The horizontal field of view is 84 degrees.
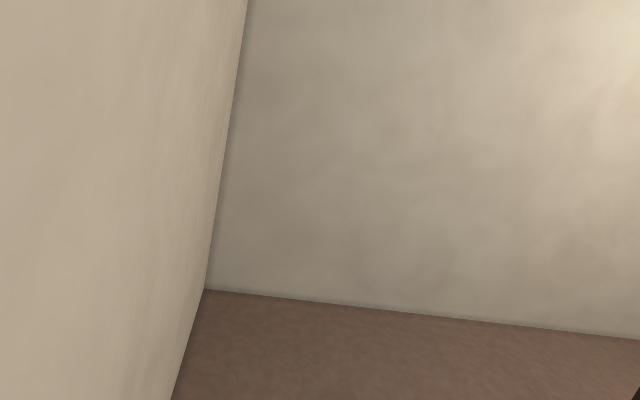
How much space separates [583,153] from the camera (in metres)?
1.945

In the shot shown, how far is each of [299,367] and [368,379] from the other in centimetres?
30.5

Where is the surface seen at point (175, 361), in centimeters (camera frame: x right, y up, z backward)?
(-48.2, -53.9, -118.8)

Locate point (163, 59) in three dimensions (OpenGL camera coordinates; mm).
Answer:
(-199, 179, -454)

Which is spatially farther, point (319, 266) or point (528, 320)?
point (528, 320)

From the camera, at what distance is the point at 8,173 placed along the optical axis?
7.89 inches

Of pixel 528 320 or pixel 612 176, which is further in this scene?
pixel 528 320

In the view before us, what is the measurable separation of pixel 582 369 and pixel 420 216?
4.116ft

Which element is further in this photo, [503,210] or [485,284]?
[485,284]

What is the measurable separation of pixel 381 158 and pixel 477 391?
3.835ft

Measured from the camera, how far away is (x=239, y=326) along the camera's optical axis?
65.77 inches

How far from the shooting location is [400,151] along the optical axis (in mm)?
1794

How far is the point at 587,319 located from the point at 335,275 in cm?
176.2

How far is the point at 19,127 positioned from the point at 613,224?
273.1 cm

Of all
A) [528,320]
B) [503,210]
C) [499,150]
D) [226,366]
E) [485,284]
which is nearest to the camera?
[226,366]

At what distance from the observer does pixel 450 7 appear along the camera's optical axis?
1.607 metres

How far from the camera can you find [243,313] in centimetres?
176.7

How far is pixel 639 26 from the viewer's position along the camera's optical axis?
175.8cm

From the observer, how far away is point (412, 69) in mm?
1672

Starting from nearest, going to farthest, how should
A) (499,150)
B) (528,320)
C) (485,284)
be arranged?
1. (499,150)
2. (485,284)
3. (528,320)

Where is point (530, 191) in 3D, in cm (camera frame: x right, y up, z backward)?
(116.7, 4.7, -197.6)

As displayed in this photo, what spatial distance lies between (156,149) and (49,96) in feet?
0.905

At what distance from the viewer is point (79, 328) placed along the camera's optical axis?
1.112 feet
